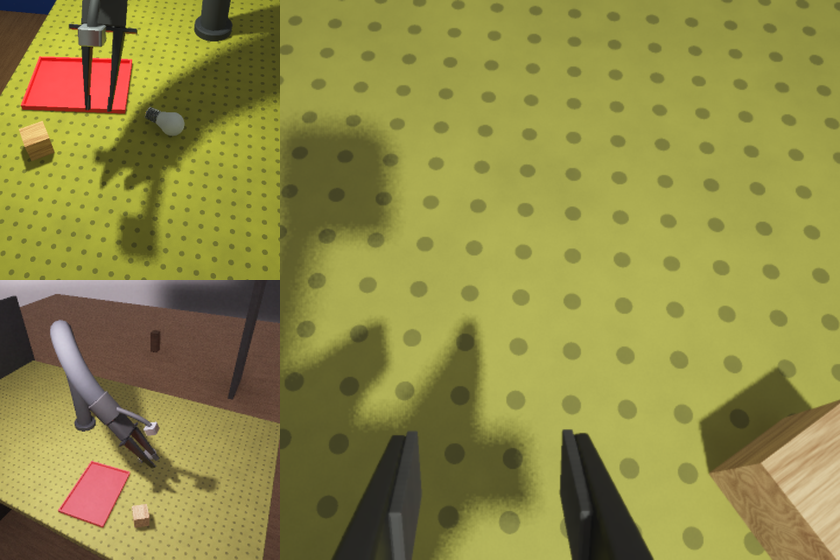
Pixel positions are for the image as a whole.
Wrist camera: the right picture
How far should you strafe to line up with the cube? (Unit: cm) Answer in a sentence.
The lateral offset of the cube from the gripper fingertips is 11.6 cm to the right.

How far past the fingertips, in the pointing direction, is the cube? (Unit: cm) Answer in a sentence.
Moving straight along its axis, the tool tip reaches the level of the cube after 5.5 cm.

Estimate the vertical offset, in the gripper frame, from the end-effector axis to the cube. (Unit: cm) Answer in a sentence.
Measured in the wrist cam image, the cube's vertical distance from the end effector's aim line is 5.4 cm down.

